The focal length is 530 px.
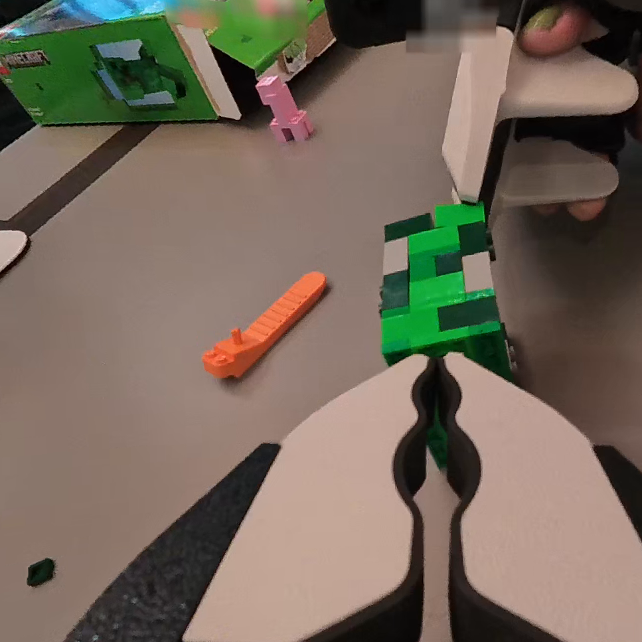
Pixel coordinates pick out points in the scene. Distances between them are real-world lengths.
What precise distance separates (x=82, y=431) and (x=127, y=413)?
22 mm

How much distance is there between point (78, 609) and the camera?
0.201 meters

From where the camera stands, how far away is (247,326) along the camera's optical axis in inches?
11.17

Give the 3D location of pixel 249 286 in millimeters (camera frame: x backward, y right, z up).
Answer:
(-308, -34, 14)

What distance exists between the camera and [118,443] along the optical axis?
25.8 cm

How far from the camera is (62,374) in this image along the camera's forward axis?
0.314 meters

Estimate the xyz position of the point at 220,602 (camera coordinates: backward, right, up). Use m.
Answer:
(-0.068, -0.012, -0.037)

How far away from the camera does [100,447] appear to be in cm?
25.9

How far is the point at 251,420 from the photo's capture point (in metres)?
0.235

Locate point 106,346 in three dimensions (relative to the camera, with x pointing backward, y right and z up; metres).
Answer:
(-0.317, -0.108, -0.019)

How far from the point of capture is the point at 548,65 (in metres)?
0.181

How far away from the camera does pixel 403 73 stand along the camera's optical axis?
437 millimetres

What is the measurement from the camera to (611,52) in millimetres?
181
